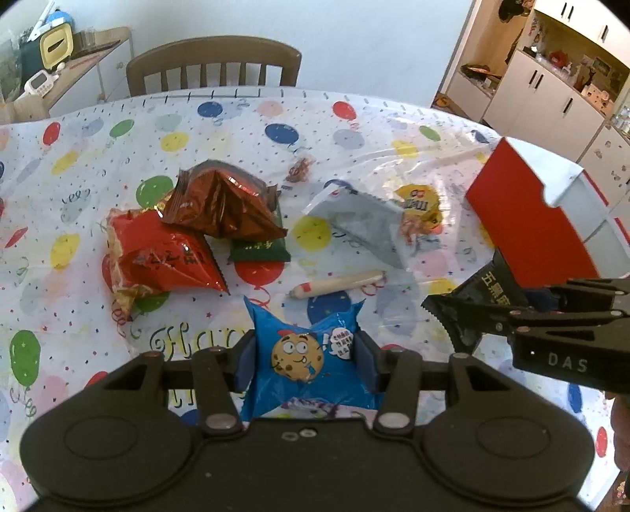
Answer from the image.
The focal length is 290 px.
In terms of depth, which comes first from the camera: the black packet located at (491, 281) or the blue cookie packet located at (301, 355)?
Answer:
The blue cookie packet.
in the picture how much farther away the balloon-print tablecloth located at (236, 126) is than the grey-white packet located at (362, 225)
Write numbers in words.
Answer:
Ten centimetres.
Distance from camera to the sausage stick located at (339, 284): does it exceed 10 centimetres? (Y/N)
Answer:
Y.
Does the camera see the point at (386, 204) from a shorter distance than the point at (478, 314)? (Y/N)
Answer:
N.
farther from camera: the wooden chair located at (214, 51) or the yellow packet located at (421, 205)?
Answer:
The wooden chair.
Roughly how far is the balloon-print tablecloth located at (236, 126) from the green packet located at (260, 250) in the actual scene? Write numbers in words.
Answer:
Twenty-one centimetres.
Report the depth value at the point at (553, 210). Write numbers in words.
Answer:
Twenty-two centimetres.
